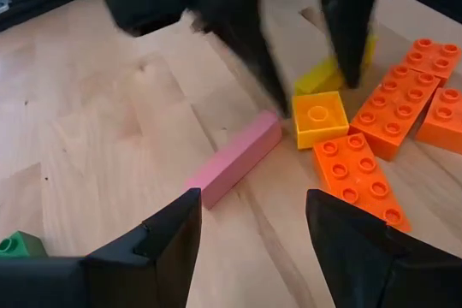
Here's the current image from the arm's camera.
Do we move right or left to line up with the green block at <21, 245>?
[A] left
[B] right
A

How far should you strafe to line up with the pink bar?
5 millimeters left

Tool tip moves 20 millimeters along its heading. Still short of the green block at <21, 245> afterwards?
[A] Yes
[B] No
A

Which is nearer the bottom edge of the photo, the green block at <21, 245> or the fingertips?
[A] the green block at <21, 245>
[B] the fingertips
A

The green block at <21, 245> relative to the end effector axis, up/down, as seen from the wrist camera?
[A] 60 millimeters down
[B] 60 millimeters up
A

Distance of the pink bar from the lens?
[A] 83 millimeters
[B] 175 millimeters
B

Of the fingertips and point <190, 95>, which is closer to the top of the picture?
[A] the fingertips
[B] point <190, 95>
B

